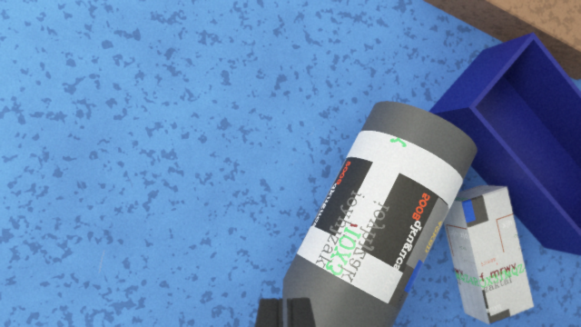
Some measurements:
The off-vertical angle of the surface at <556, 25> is 90°.
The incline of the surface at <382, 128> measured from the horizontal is 63°.
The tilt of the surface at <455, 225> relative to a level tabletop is 90°.
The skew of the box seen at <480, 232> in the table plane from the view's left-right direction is 75°.
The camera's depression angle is 74°.
